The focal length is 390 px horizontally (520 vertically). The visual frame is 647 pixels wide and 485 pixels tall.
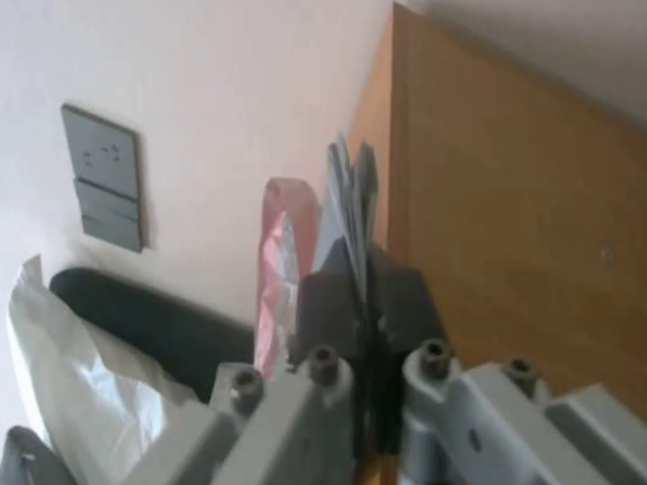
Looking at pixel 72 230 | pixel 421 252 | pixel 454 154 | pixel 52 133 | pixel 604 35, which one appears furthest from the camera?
pixel 72 230

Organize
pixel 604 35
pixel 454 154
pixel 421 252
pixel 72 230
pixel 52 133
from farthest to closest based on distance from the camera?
1. pixel 72 230
2. pixel 52 133
3. pixel 604 35
4. pixel 454 154
5. pixel 421 252

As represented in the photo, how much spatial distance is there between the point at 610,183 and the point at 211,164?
0.388 meters

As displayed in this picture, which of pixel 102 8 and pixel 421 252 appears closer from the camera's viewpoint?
pixel 421 252

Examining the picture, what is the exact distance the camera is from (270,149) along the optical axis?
436 mm

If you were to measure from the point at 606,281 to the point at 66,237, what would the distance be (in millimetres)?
651

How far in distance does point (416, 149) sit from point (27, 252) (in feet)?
2.077

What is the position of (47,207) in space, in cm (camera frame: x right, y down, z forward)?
(-38.7, -3.7, 53.4)

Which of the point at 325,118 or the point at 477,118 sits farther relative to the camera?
the point at 325,118

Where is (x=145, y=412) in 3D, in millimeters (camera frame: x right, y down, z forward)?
(-269, 192, 572)

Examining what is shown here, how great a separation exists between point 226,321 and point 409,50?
1.583 feet

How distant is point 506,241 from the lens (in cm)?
22.5

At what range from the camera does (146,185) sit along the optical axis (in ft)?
1.598

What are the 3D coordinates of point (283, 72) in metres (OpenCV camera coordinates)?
(-0.040, -0.124, 0.382)

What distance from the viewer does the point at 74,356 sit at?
0.599 metres

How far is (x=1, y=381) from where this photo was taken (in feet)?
2.917

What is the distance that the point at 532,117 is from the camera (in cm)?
30.5

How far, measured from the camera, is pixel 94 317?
627mm

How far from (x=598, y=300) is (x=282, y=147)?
312mm

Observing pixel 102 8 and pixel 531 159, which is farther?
pixel 102 8

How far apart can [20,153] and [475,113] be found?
52.9 centimetres

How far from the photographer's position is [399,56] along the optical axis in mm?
285

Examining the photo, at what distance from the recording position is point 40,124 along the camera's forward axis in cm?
45.2
